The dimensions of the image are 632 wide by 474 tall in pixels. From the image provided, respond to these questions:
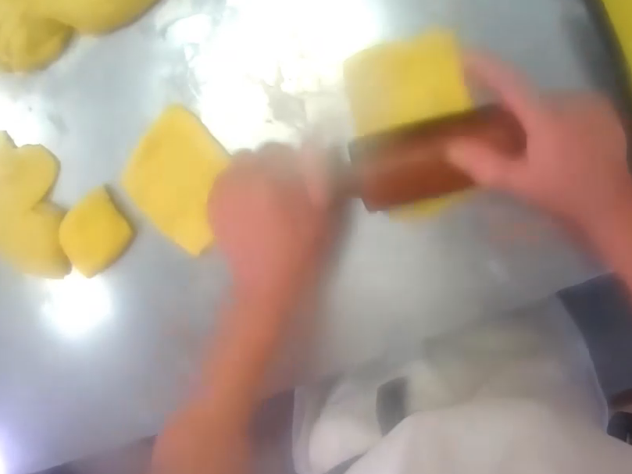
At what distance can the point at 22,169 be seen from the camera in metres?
0.444

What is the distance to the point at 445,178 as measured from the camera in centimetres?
32.9

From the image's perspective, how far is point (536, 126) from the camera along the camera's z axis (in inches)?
11.73

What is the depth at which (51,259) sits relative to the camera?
0.466 metres

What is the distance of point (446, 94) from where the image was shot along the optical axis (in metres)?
0.370

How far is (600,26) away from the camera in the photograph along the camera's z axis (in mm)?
325

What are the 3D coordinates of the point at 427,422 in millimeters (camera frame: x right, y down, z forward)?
(70, 117, 282)

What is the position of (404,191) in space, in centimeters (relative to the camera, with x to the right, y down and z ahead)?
(6.3, -3.4, 34.3)

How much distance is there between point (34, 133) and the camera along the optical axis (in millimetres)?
437

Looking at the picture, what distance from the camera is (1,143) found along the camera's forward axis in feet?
1.447

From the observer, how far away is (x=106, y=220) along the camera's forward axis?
415 millimetres
